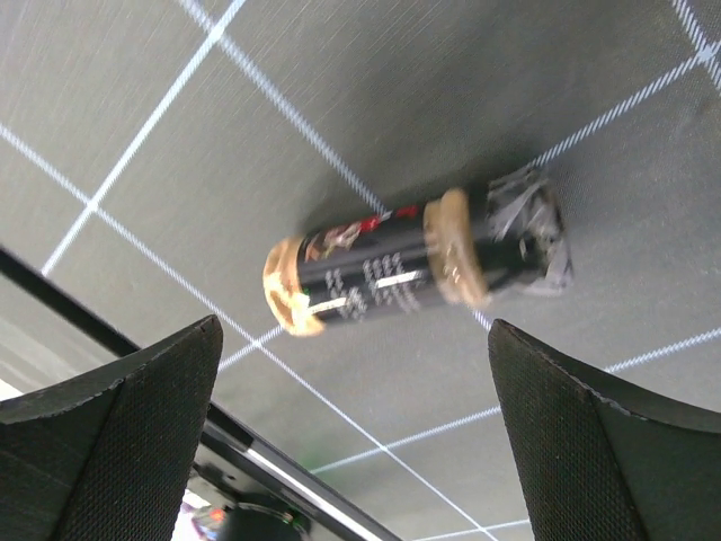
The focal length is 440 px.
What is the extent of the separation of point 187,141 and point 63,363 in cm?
20.3

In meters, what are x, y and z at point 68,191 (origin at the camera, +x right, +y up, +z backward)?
(-0.137, 0.037, -0.203)

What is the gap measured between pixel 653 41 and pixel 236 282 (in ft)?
0.606

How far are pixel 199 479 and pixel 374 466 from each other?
0.146 meters

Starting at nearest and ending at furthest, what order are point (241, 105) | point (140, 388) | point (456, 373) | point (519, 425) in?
point (140, 388)
point (519, 425)
point (241, 105)
point (456, 373)

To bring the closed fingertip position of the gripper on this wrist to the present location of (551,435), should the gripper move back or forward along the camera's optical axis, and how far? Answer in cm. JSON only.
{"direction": "back", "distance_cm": 5.3}

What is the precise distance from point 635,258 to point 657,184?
1.19 inches

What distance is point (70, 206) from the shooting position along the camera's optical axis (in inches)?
8.22

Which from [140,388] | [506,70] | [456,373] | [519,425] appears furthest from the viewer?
[456,373]

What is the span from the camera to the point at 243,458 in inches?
12.23

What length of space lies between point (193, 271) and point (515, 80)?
0.164 meters

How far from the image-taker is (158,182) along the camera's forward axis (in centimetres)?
19.0

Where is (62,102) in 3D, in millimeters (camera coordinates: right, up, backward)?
(-121, 68, -176)

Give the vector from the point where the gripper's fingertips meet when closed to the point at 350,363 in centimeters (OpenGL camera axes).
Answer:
(-0.3, -3.1, -8.3)

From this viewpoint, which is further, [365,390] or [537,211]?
[365,390]

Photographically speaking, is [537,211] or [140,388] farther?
[537,211]

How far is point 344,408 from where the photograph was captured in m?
0.256

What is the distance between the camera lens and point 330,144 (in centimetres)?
16.3

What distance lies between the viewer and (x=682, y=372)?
0.623 feet

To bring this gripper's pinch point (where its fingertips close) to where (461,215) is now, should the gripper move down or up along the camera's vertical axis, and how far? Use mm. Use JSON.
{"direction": "up", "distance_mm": 35}

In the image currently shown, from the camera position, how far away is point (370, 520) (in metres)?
0.337

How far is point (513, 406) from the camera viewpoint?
0.392ft

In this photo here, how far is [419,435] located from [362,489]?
83 mm

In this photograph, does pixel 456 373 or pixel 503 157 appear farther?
pixel 456 373

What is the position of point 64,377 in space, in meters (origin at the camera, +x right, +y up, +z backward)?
(-0.201, -0.072, -0.296)

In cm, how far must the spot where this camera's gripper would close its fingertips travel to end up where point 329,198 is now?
5.5

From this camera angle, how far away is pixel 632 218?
155 millimetres
